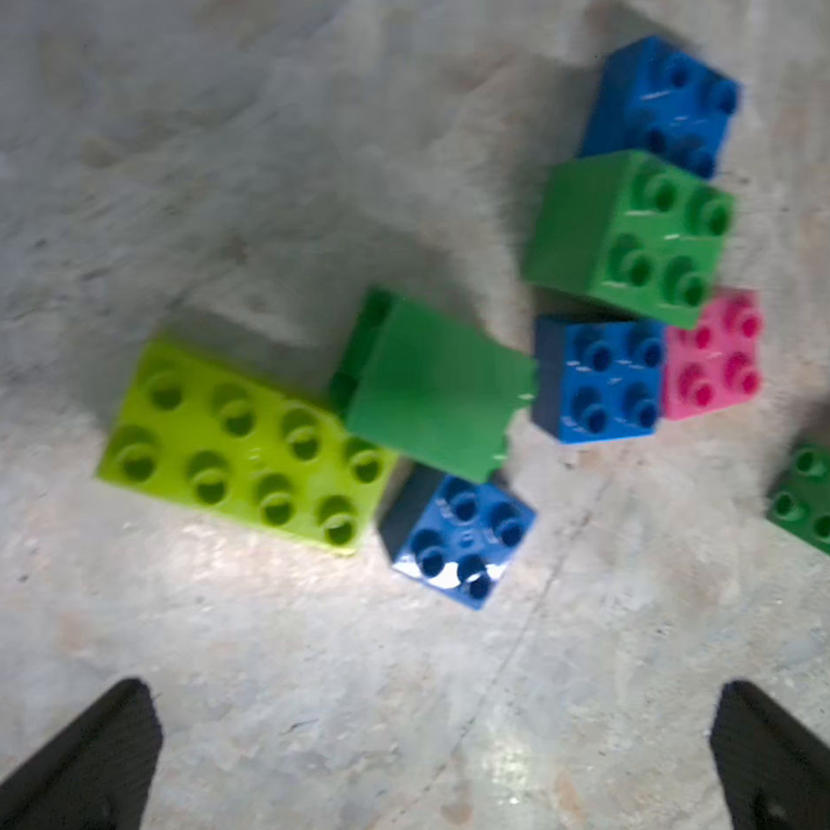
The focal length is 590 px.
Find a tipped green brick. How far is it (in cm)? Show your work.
Pixel: (431, 392)
Edges: (403, 454), (461, 323)
Span in the image = √((461 − 403)² + (454 − 323)²) = 143 px
Real span ≈ 3.1 cm
Distance = focal length × real span / span in the image = 590 × 3.1 / 143 = 12.8 cm
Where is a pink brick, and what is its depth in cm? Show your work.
Pixel: (710, 356)
Edges: (712, 298), (712, 412)
Span in the image = 412 − 298 = 114 px
Real span ≈ 3.1 cm
Distance = focal length × real span / span in the image = 590 × 3.1 / 114 = 16.0 cm
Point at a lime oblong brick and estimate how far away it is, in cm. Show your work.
Pixel: (242, 448)
Edges: (124, 403), (378, 509)
Span in the image = √((378 − 124)² + (509 − 403)²) = 275 px
Real span ≈ 6.3 cm
Distance = focal length × real span / span in the image = 590 × 6.3 / 275 = 13.5 cm
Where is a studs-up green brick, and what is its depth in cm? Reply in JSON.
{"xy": [632, 238], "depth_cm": 13.6}
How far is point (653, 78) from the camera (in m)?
0.148
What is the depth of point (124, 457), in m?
0.129
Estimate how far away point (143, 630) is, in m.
0.159
